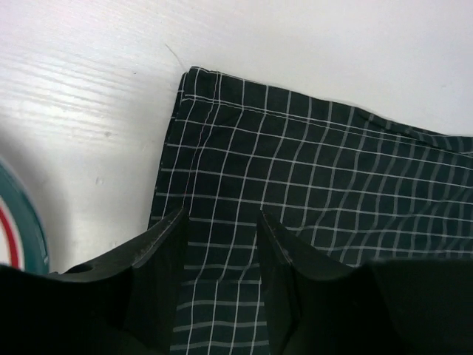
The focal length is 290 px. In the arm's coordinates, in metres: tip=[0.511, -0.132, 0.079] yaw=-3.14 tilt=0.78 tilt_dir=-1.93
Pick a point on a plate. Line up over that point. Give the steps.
Plate: at (26, 222)
Going straight down, the gripper lands at: (201, 196)
Error right in the picture ≈ -0.104 m
Error up in the picture ≈ -0.010 m
Picture right, in the arm's axes = (cos(yaw), sin(yaw)) = (cos(-3.14), sin(-3.14)) = (-1.000, -0.002)
Picture up, in the arm's axes = (-sin(yaw), cos(yaw)) = (0.002, -1.000)
Move = error right × picture right + error up × picture up = -0.104 × (-1.000, -0.002) + (-0.010) × (0.002, -1.000) = (0.104, 0.010) m
New position = tip + move = (0.511, -0.132) + (0.104, 0.010) = (0.615, -0.122) m
Distance to move = √(0.104² + 0.010²) = 0.104 m
Lined up before moving (within 0.02 m)? 0.104 ≥ 0.02, so no
